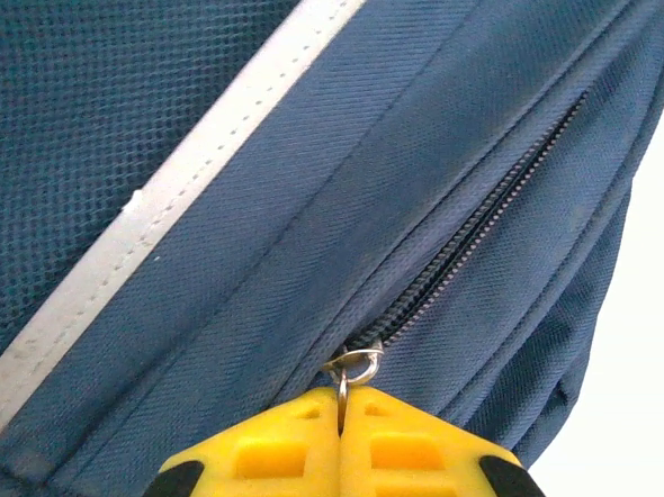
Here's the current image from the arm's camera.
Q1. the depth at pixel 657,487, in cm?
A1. 24.2 cm

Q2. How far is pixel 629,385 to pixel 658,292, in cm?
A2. 5.8 cm

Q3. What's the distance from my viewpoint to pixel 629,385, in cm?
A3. 24.8 cm

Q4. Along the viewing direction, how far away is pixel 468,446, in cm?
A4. 6.7 cm

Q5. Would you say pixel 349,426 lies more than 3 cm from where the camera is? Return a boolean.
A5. True

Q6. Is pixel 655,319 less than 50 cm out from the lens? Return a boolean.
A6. True

